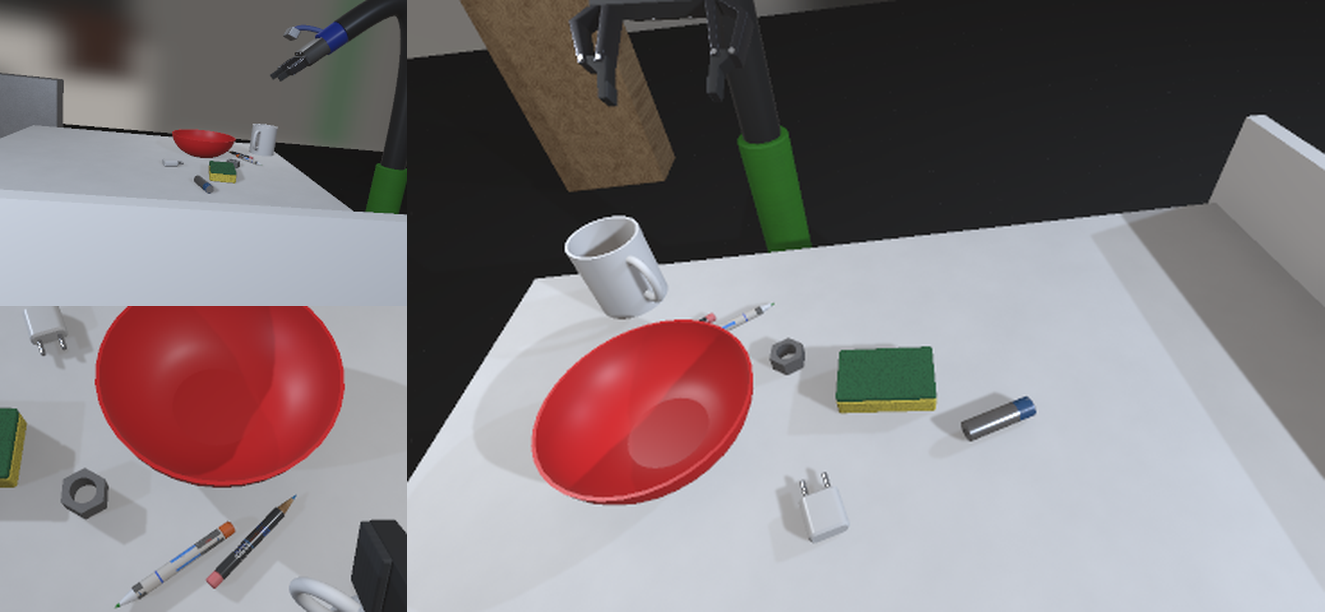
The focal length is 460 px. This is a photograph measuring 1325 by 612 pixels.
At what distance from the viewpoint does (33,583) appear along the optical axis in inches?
13.23

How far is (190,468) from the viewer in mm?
356

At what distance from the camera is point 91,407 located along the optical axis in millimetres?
396

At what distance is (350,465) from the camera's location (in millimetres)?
381

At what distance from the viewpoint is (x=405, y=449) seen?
388mm

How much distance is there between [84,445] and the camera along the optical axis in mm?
382

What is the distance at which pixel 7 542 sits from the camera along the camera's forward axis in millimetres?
347
